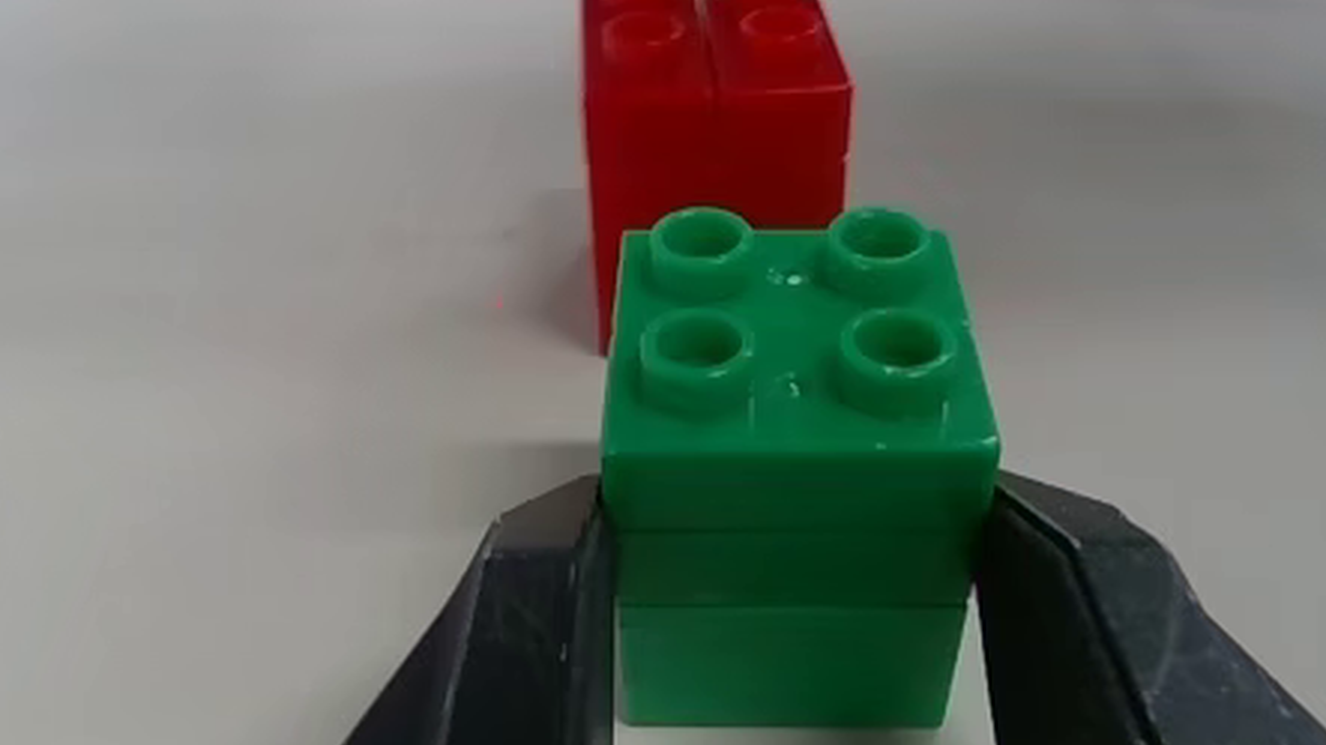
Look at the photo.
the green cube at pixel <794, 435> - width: 3 cm
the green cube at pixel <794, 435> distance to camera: 9 cm
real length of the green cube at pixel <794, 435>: 5 cm
